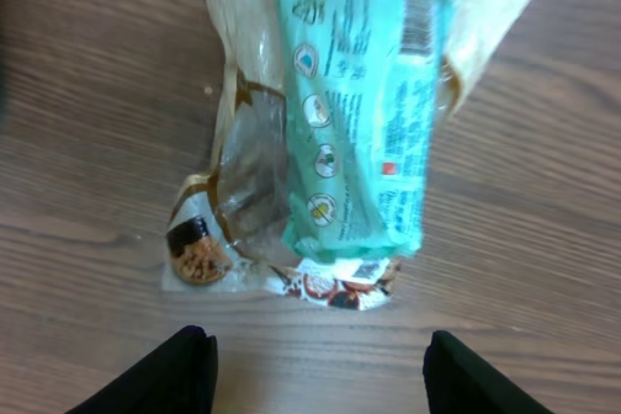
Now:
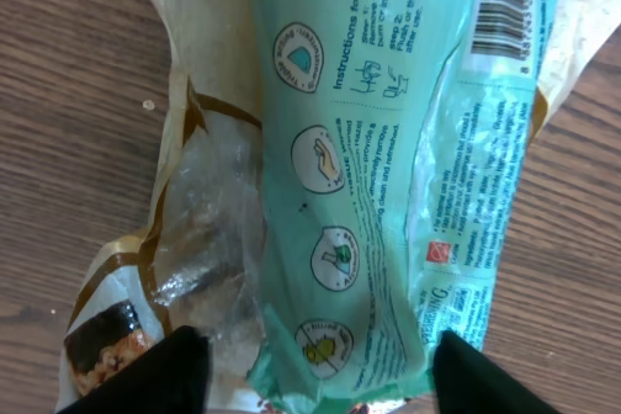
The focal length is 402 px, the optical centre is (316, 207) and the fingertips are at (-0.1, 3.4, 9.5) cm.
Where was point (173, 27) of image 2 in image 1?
[232, 43]
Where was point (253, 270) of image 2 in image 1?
[280, 187]
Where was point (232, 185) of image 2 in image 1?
[265, 137]
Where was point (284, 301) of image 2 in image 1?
[299, 188]
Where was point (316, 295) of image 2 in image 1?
[317, 181]
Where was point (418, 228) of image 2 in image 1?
[376, 154]
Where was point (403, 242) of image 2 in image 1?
[367, 161]
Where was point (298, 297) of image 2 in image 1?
[307, 184]
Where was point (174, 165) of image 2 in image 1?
[228, 127]
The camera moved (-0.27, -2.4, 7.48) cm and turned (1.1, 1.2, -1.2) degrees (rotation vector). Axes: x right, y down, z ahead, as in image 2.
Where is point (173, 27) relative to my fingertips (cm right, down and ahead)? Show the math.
Same point in image 1: (232, 43)
Lens distortion: small
Without the rotation = (232, 43) rotated by (-1.1, -1.2, 1.2) degrees = (227, 49)
Parallax in x = 227 - 173 = 54 px
Pixels from centre = 227 - 316 = -89 px
Depth = (focal length × move right - pixels from centre × move ahead) / parallax = (402 × (-0.27) - (-89) × 7.48) / 54 = (-108.54 - (-665.72)) / 54 = 557.18 / 54 = 10.3 cm
Right of the camera = (x - centre x) × depth / focal length = (173 - 316) × 10.3 / 402 = -3.7 cm
Down from the camera = (y - centre y) × depth / focal length = (27 - 207) × 10.3 / 402 = -4.6 cm
From the fingertips = (right, down, depth) - fingertips = (-3.7, -4.6, 10.3) - (-0.1, 3.4, 9.5) = (-3.6, -8.0, 0.8) cm
Would the fingertips close on that exact spot? no
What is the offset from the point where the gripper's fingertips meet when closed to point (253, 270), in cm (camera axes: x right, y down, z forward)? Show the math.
Same point in image 1: (280, 187)
Lens distortion: small
Without the rotation = (280, 187) rotated by (-1.1, -1.2, 1.2) degrees = (272, 194)
Parallax in y = 194 - 270 = -76 px
Pixels from centre = 194 - 207 = -13 px
Depth = (focal length × move down - pixels from centre × move ahead) / parallax = (402 × (-2.4) - (-13) × 7.48) / (-76) = (-964.8 - (-97.24)) / (-76) = -867.56 / (-76) = 11.4 cm
Right of the camera = (x - centre x) × depth / focal length = (253 - 316) × 11.4 / 402 = -1.8 cm
Down from the camera = (y - centre y) × depth / focal length = (270 - 207) × 11.4 / 402 = 1.8 cm
From the fingertips = (right, down, depth) - fingertips = (-1.8, 1.8, 11.4) - (-0.1, 3.4, 9.5) = (-1.7, -1.6, 1.9) cm
Would the fingertips close on that exact spot? no
